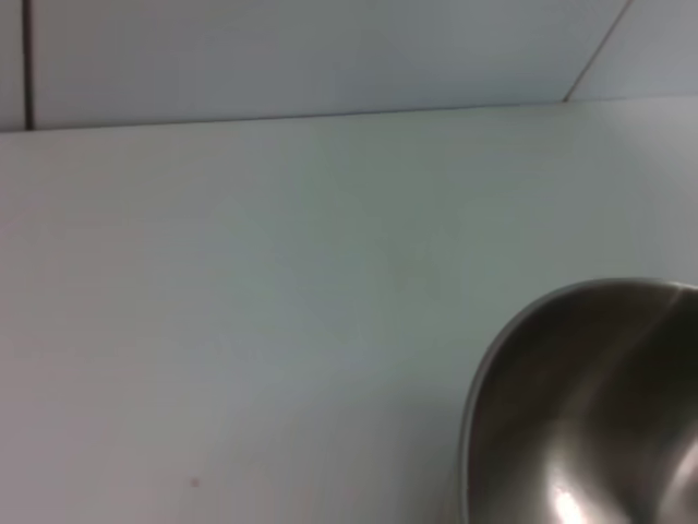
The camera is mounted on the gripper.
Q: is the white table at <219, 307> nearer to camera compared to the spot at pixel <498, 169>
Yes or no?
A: yes
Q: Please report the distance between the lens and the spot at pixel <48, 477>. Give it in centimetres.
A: 23.4 cm
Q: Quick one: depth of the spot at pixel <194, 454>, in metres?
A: 0.254 m
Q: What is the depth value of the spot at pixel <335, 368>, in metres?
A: 0.299 m
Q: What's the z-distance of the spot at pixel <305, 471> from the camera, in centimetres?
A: 26.3 cm
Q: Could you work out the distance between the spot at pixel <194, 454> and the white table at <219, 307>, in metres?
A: 0.072 m
